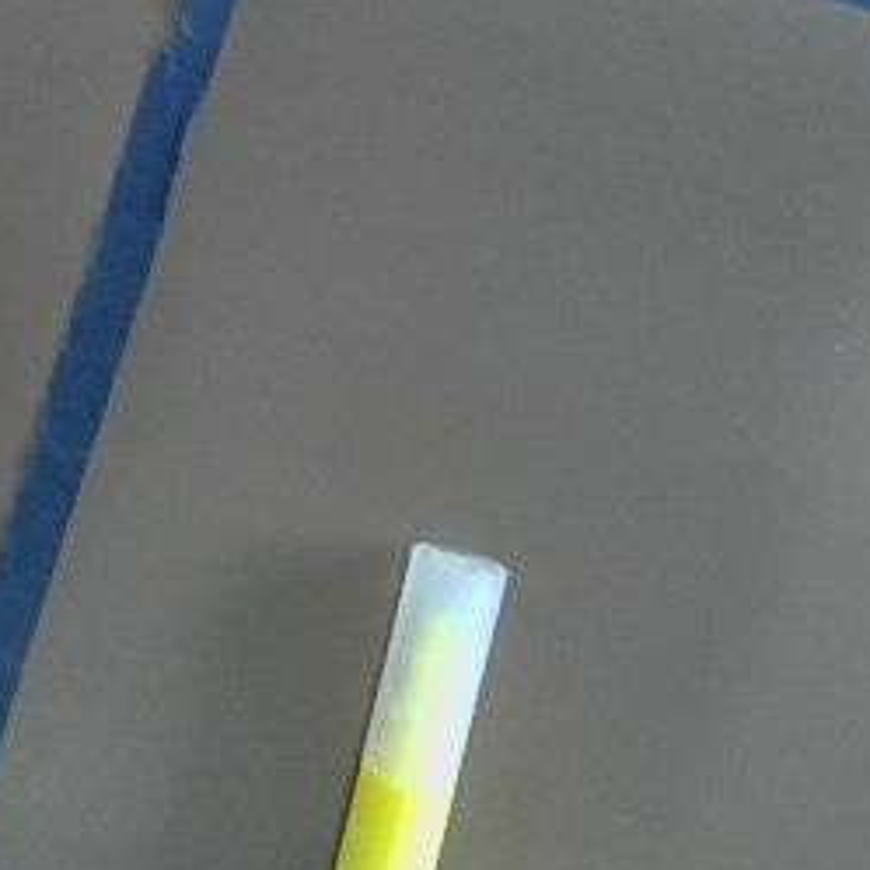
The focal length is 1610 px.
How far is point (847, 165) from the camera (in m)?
0.262
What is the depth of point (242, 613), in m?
0.265
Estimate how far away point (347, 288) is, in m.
0.263
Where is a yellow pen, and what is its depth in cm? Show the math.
Pixel: (452, 592)
Endpoints: (350, 796), (445, 819)
Size in the image = sqrt((445 - 350)^2 + (819 - 796)^2) = 98 px
Physical size: about 1.5 cm
Distance = focal length * physical size / size in the image = 1610 * 1.5 / 98 = 24.6 cm
